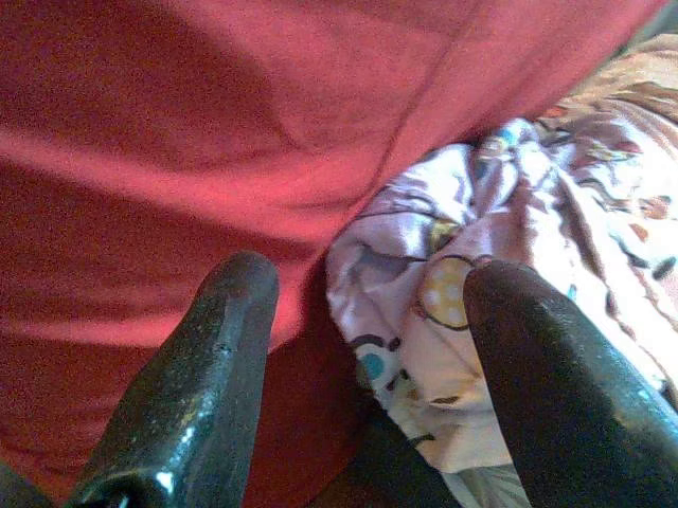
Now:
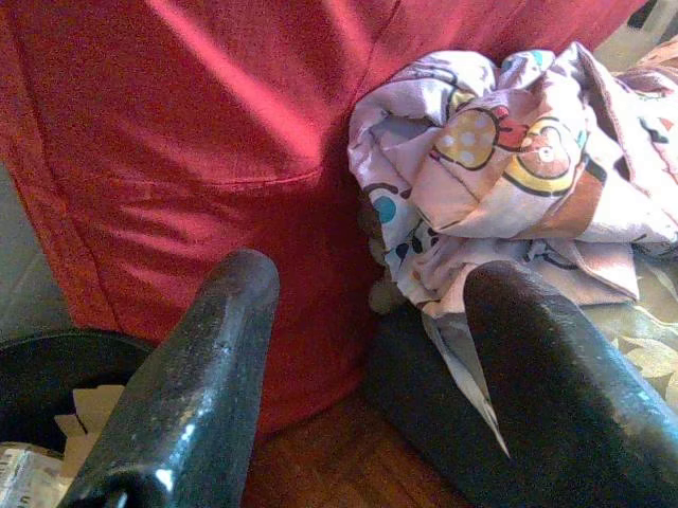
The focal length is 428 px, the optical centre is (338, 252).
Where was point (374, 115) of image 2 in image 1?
[353, 255]
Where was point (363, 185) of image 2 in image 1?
[348, 340]
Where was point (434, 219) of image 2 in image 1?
[427, 388]
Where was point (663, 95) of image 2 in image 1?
[630, 154]
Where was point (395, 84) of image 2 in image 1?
[371, 218]
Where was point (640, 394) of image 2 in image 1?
on the gripper
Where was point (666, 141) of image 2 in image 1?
[645, 265]
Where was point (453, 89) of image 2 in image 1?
[432, 220]
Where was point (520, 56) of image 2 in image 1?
[495, 157]
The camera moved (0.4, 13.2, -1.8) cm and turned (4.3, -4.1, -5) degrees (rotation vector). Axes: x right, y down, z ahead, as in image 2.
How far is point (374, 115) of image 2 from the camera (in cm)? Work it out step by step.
In image 1: (353, 255)
Lens distortion: small
With the camera's turn undone = (353, 255) rotated by (-4.3, 4.1, 5) degrees = (382, 290)
Disparity in y = 290 - 115 = 175 px
Pixels from centre = 290 - 252 = 38 px
Depth = (focal length * move down - pixels from centre * move ahead) / disparity = (428 * 13.2 - 38 * (-1.8)) / 175 = (5649.6 - (-68.4)) / 175 = 5718 / 175 = 32.7 cm
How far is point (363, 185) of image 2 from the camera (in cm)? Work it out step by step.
In image 1: (348, 340)
Lens distortion: small
With the camera's turn undone = (348, 340) rotated by (-4.3, 4.1, 5) degrees = (370, 376)
Disparity in y = 376 - 185 = 191 px
Pixels from centre = 376 - 252 = 124 px
Depth = (focal length * move down - pixels from centre * move ahead) / disparity = (428 * 13.2 - 124 * (-1.8)) / 191 = (5649.6 - (-223.2)) / 191 = 5872.8 / 191 = 30.7 cm
